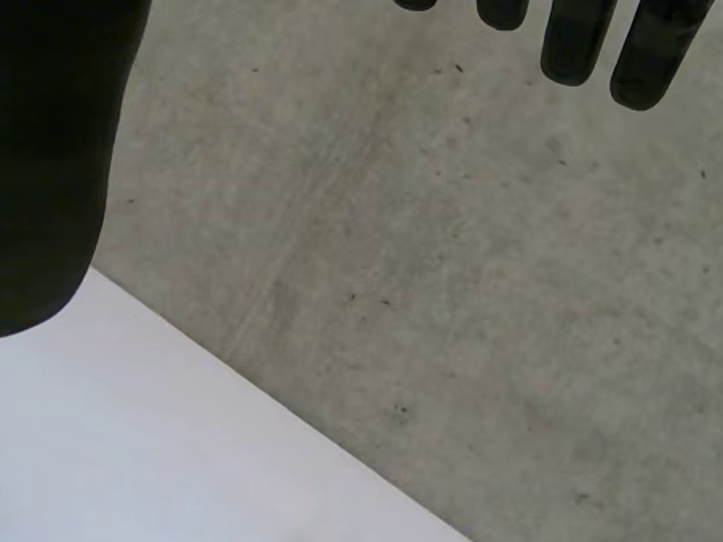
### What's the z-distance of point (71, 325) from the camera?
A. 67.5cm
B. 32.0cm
A

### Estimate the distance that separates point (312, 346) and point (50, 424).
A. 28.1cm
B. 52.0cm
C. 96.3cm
A

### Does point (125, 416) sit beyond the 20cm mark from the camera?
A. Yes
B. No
A

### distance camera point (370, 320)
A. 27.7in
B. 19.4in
A

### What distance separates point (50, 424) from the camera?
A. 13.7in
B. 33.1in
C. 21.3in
C

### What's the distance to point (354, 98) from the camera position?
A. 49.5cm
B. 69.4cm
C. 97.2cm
B

